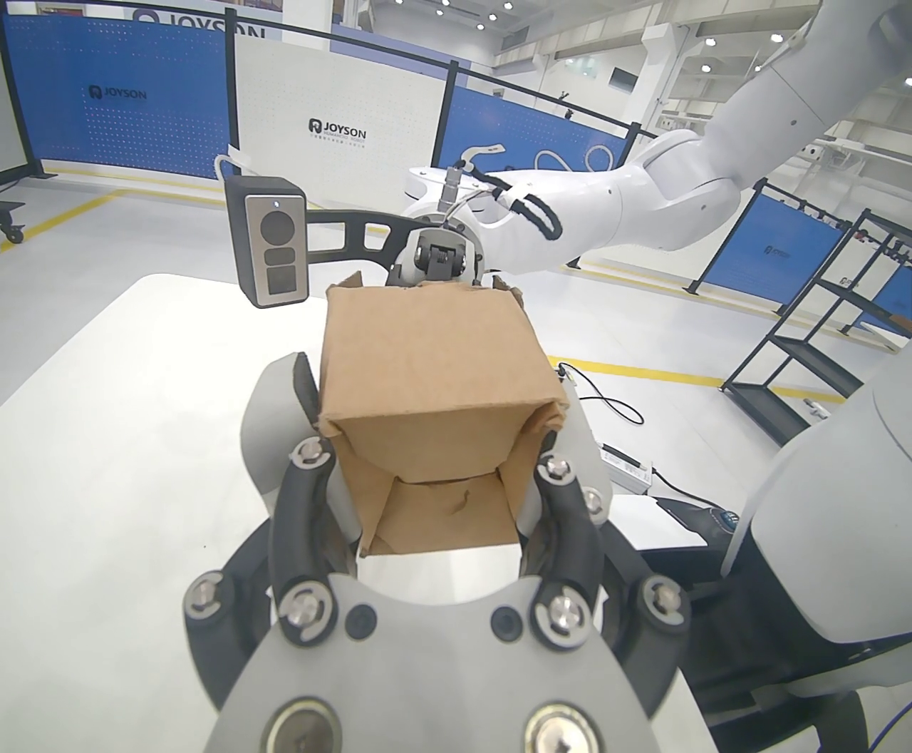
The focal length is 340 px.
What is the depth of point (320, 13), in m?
2.71
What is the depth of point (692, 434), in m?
1.56
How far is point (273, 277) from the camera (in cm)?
19.3
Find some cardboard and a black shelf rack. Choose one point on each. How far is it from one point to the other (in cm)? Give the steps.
Cardboard: at (442, 396), depth ≈ 9.7 cm
Black shelf rack: at (758, 401), depth ≈ 184.1 cm
Gap in the image plane ≈ 183.1 cm
Depth gap = 184.1 - 9.7 = 174.4 cm
Distance = √(gap in the image plane² + depth gap²) = √(183.1² + 174.4²) = 252.9 cm
